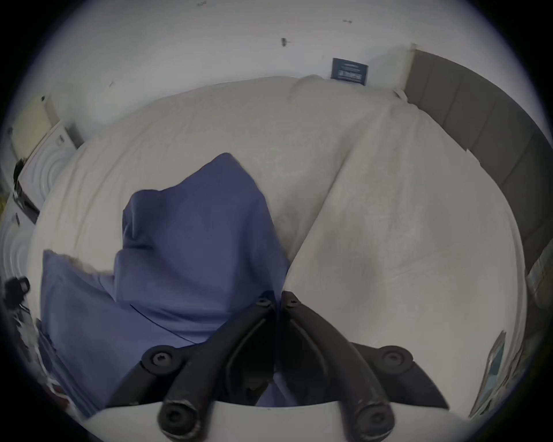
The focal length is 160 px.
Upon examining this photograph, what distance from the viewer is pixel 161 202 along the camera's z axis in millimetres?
144

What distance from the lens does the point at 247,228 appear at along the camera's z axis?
133mm

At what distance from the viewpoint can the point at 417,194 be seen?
14.4 centimetres

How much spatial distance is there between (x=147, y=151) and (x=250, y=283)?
295 mm

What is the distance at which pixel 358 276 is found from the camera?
0.358 feet

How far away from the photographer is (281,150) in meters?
0.188

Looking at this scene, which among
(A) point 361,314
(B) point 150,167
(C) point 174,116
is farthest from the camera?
(C) point 174,116

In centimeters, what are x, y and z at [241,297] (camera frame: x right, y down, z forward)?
(-2.5, 5.5, 10.8)

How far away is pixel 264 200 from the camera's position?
148 mm

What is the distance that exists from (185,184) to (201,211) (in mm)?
45

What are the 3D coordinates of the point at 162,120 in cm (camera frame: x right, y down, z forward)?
(-29.2, -25.9, 30.2)

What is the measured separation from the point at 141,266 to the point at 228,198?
10.7cm

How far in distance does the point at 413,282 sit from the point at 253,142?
0.239 metres

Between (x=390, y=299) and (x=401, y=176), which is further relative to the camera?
(x=401, y=176)

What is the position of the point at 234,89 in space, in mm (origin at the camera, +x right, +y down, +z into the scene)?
(-128, -404, 388)

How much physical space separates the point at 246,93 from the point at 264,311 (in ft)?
1.556

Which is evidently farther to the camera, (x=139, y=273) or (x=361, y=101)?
(x=361, y=101)

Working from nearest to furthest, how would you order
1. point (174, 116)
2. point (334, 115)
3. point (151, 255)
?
point (151, 255) → point (334, 115) → point (174, 116)

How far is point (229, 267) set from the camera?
11.9 cm

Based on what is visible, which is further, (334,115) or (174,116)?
(174,116)

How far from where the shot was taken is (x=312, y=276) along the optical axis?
0.112 meters

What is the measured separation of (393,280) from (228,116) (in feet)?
1.127

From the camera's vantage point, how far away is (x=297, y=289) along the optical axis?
0.353ft
